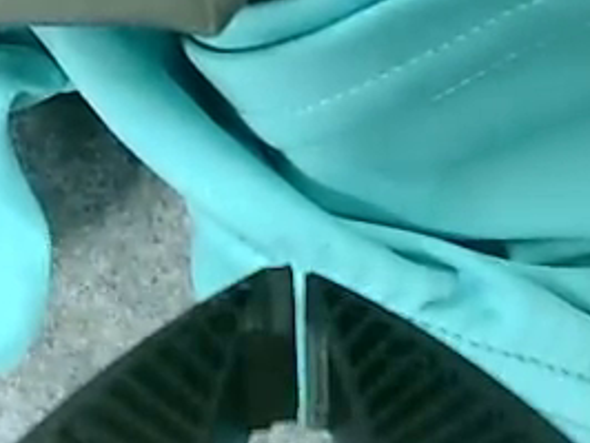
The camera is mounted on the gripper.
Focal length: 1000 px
What's the distance between the spot at pixel x=371, y=171 and the spot at pixel x=125, y=266, in centimetres? No need to be exact. Digits only.
Answer: 9
How far does the spot at pixel x=371, y=171 lie from the point of view of this shot, in centimetres? No need to be exact. Digits only.
Answer: 15
Tell me the distance between the camera and the spot at pixel x=189, y=302. (in centimetres) No need to be exact. Digits only.
Answer: 22
If I'm looking through this camera, how far away is the spot at pixel x=446, y=364, in centimetres? No need to be exact. Digits only.
Answer: 11
